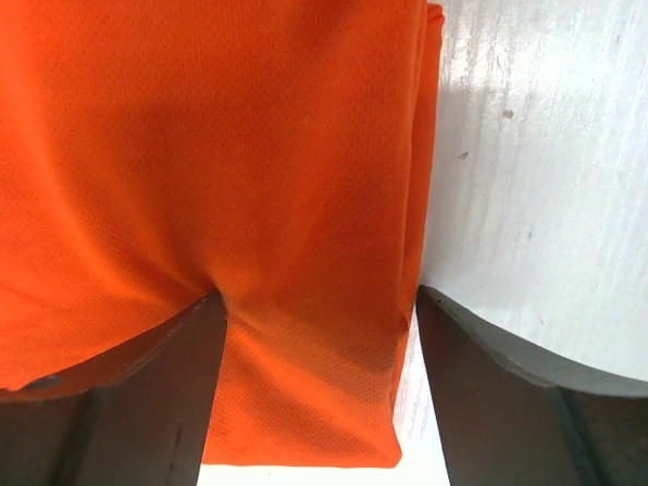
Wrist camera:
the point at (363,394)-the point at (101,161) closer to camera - The point at (101,161)
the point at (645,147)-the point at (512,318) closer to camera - The point at (645,147)
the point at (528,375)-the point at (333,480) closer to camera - The point at (528,375)
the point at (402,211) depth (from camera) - 12.5 centimetres
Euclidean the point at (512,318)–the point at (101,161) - 14.4 centimetres
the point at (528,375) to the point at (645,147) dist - 8.8 centimetres
